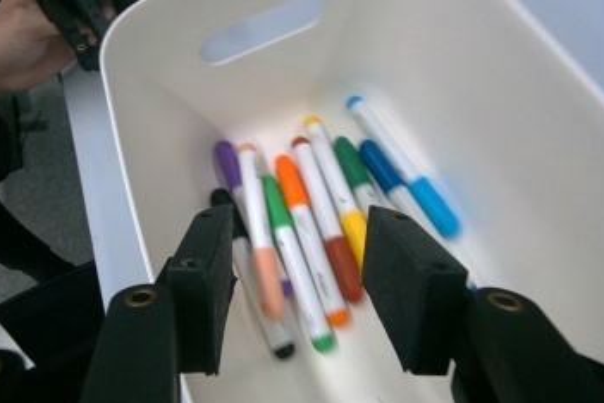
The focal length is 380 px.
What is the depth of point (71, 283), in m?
0.485
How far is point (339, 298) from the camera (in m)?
0.249
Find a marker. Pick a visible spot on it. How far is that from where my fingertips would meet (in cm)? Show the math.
Where the fingertips would meet: pixel (292, 228), depth ~ 11.2 cm
Marker: pixel (425, 195), depth ~ 26.2 cm
Ahead = object depth - fingertip depth = 26.2 - 11.2 = 15.0 cm
Right of the fingertips ~ 10.5 cm
Down from the fingertips ~ -1.4 cm
Straight-line distance = sqrt(ahead**2 + right**2 + down**2) = sqrt(15.0**2 + 10.5**2 + (-1.4)**2) = 18.4 cm
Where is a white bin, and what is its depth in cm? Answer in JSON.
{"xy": [505, 124], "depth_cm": 20.0}
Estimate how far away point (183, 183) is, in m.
0.243
